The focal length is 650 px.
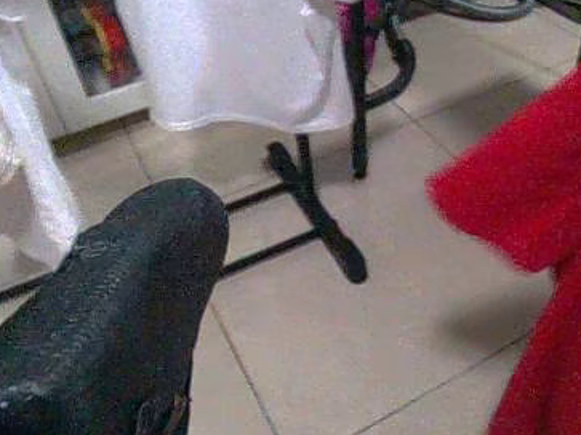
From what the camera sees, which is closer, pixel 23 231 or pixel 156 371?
pixel 156 371

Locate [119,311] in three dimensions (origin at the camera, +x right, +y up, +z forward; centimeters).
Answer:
(-1.7, -0.9, 7.0)

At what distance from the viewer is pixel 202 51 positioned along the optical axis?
0.903 m

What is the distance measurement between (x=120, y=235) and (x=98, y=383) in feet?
0.066

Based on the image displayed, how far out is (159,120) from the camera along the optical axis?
0.984 meters

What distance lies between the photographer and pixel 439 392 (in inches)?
35.18

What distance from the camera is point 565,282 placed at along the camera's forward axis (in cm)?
44.7

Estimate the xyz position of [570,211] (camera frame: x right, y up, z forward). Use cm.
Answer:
(18.3, 0.3, 41.0)

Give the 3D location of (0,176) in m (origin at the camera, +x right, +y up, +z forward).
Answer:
(-0.298, 0.044, 0.723)

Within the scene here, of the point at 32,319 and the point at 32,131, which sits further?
the point at 32,131

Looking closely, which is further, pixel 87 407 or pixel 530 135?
pixel 530 135

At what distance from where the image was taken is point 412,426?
0.871m

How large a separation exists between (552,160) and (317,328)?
0.647 m

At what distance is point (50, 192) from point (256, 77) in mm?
309

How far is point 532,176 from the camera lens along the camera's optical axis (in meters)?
0.402

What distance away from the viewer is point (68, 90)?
4.088ft

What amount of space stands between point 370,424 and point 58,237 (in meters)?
0.457

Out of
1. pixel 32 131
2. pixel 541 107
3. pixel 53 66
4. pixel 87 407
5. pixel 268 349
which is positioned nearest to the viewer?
pixel 87 407

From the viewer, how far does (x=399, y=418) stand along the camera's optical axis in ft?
2.887

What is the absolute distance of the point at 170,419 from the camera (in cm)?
8.4

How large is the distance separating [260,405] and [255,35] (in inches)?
19.69

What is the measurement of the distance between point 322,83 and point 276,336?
380mm

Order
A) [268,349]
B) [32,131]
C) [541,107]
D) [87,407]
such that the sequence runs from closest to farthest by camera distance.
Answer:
[87,407] → [541,107] → [32,131] → [268,349]
